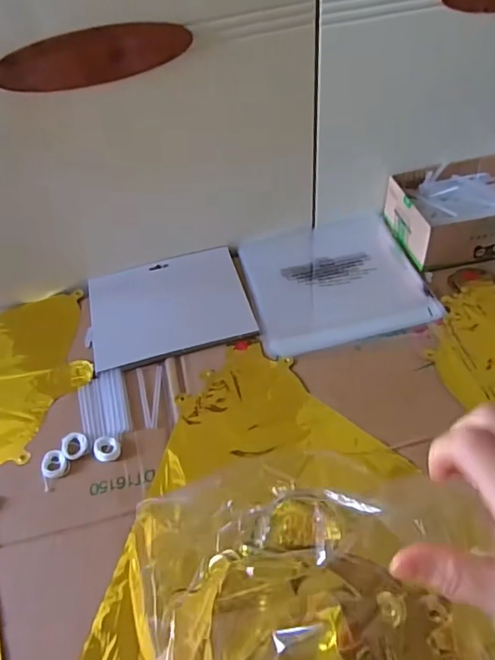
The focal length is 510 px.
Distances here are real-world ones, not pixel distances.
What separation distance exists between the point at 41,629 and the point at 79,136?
501mm

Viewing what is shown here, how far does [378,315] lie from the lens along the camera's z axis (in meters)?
0.60

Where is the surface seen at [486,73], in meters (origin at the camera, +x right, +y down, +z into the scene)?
(0.313, -0.336, 0.662)

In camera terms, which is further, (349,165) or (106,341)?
(349,165)

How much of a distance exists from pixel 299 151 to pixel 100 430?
453 mm

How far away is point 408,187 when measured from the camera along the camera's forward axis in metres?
0.69

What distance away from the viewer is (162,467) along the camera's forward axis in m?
0.50

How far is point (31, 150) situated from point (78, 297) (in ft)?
0.64

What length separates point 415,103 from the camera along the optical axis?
0.69 m

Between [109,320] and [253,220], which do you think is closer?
[109,320]

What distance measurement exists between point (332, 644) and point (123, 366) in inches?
15.73

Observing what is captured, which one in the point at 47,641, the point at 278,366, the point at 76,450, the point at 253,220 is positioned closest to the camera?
the point at 47,641

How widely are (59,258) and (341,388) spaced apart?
40.2 cm

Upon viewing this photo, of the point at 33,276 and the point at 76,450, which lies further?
the point at 33,276

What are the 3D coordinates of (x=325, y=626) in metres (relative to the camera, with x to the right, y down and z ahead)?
(0.039, 0.147, 0.251)

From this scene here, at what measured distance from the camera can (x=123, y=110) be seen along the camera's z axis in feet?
2.00

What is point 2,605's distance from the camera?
42.9cm

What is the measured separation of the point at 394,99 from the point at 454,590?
65.0 centimetres

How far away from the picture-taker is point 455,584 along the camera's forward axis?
0.707 ft

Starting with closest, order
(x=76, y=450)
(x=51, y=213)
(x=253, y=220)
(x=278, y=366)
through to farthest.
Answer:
(x=76, y=450) → (x=278, y=366) → (x=51, y=213) → (x=253, y=220)

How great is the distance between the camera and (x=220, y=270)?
67.8cm

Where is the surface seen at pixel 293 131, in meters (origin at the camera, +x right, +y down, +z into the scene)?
(0.063, -0.271, 0.691)

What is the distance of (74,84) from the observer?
0.50 meters
